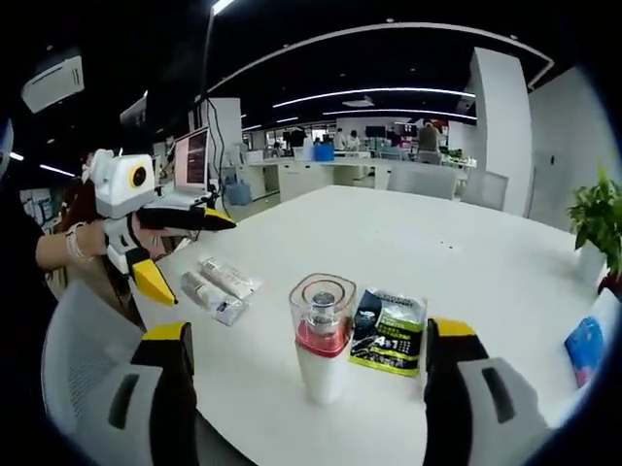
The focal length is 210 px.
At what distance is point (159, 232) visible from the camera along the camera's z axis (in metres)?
0.211

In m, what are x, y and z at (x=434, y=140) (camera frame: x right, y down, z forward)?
(2.326, -1.706, 3.002)

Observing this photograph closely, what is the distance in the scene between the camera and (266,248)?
54.0 centimetres

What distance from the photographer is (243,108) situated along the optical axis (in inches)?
183.91

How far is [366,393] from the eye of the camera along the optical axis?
17.9cm

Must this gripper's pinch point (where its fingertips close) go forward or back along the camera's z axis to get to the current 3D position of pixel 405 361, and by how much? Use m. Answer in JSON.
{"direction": "forward", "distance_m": 0.081}

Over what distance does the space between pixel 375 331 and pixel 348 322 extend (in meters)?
0.172

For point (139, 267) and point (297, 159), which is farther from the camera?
point (297, 159)

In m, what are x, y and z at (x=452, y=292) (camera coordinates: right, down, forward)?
(0.276, 0.117, 0.312)

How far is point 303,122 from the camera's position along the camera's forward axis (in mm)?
5213

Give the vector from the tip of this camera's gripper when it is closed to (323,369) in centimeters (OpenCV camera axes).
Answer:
(0.0, 5.2, 0.7)

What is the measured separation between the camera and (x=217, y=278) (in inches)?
15.56

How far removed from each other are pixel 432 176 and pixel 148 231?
1.274 m

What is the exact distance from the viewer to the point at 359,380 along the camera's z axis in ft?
0.653

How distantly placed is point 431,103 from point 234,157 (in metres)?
5.096

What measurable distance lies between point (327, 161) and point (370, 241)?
8.230 ft

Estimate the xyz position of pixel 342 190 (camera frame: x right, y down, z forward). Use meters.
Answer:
(0.180, -0.225, 1.087)

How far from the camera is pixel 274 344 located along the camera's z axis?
262 mm

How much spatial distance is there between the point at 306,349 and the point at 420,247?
45.7 cm

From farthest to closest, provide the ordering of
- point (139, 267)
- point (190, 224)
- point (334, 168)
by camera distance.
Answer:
1. point (334, 168)
2. point (190, 224)
3. point (139, 267)

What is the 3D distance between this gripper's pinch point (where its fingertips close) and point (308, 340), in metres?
0.024

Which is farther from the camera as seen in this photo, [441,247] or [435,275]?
[441,247]

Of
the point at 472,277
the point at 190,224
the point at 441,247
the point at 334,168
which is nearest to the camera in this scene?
the point at 190,224

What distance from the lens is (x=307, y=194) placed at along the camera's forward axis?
105.0cm

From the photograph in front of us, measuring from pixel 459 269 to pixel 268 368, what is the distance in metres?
0.434

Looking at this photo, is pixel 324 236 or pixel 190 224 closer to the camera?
pixel 190 224

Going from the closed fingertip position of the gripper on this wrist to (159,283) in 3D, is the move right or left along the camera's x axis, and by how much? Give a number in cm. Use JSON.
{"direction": "left", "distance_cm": 12.9}
